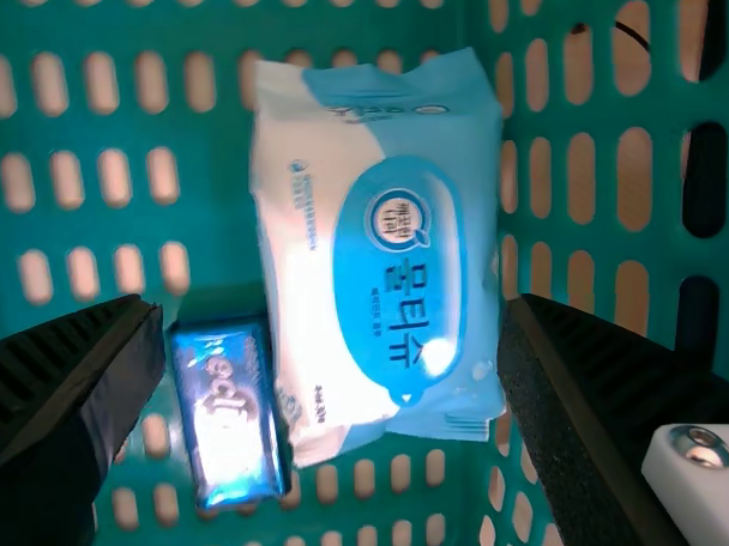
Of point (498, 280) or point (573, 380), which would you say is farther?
point (498, 280)

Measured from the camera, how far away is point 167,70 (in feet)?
0.570

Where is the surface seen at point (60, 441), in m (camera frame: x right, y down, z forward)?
(-0.047, 0.026, 0.072)

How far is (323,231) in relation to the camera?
5.84 inches

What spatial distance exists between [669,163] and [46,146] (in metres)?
0.203

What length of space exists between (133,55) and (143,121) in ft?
0.078

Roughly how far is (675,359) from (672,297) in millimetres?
31

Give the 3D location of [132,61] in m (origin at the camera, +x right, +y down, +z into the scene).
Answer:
(-0.086, -0.079, 0.172)

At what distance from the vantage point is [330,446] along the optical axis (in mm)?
180

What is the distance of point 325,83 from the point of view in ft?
0.531

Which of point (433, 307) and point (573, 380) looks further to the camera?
point (433, 307)

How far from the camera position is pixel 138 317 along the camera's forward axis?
4.16 inches

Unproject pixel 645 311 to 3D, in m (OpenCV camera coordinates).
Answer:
(0.073, 0.010, 0.120)

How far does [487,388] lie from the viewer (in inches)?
6.82

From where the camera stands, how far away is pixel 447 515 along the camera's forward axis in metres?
0.239

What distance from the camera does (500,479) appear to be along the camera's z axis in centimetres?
20.2

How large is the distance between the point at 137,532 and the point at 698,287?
0.242 metres

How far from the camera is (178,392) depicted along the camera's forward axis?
18.2 centimetres

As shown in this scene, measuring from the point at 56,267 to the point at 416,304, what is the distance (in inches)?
5.60

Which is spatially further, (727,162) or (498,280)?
(498,280)

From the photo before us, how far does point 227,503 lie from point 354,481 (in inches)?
2.45

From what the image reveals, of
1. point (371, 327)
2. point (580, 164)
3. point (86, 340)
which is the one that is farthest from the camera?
point (371, 327)

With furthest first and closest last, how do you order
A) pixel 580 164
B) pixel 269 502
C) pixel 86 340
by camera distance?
pixel 269 502 > pixel 580 164 > pixel 86 340
